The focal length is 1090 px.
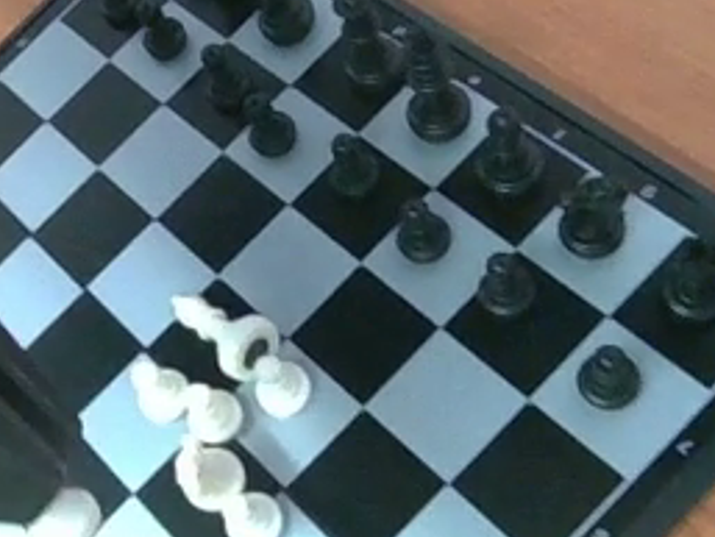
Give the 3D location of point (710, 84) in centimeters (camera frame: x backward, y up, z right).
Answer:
(-35.2, 5.6, 10.5)

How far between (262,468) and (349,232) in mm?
76

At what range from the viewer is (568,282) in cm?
31.8

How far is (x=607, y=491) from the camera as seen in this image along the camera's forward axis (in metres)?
0.294

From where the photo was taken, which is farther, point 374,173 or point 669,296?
point 374,173

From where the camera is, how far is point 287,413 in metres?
0.315

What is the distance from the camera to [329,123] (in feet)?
1.162

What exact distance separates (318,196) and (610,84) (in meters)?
0.098

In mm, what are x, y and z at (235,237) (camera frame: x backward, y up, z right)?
(-343, 10, -39)

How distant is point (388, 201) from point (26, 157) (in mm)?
131

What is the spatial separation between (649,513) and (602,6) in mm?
167

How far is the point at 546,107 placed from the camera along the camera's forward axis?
343 millimetres

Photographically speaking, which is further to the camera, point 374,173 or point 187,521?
point 374,173

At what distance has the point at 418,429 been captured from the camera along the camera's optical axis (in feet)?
1.013

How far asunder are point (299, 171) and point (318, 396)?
0.247 ft

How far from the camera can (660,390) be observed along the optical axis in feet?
0.991

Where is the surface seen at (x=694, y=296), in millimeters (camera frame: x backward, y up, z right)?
(-300, -7, 85)

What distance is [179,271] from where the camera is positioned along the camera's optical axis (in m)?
0.343

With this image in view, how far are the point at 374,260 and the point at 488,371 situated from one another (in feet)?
0.156

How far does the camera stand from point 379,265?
0.331 metres
